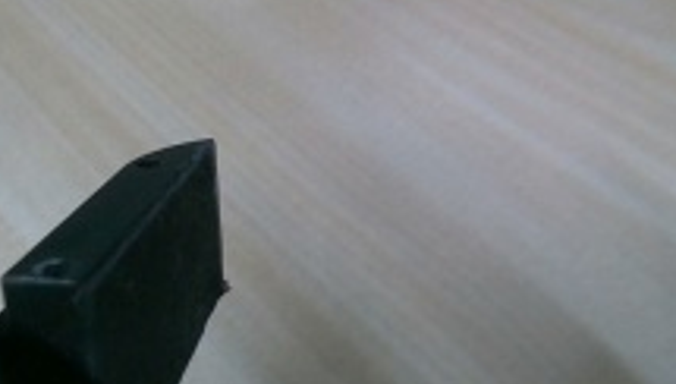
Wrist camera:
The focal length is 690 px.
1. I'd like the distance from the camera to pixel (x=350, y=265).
13.0 cm
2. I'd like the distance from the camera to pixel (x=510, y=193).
13.4 cm
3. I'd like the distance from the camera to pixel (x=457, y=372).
12.0 cm
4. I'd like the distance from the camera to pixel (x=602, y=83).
14.4 cm
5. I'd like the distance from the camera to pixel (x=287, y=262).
13.1 cm
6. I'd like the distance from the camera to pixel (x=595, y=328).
12.1 cm
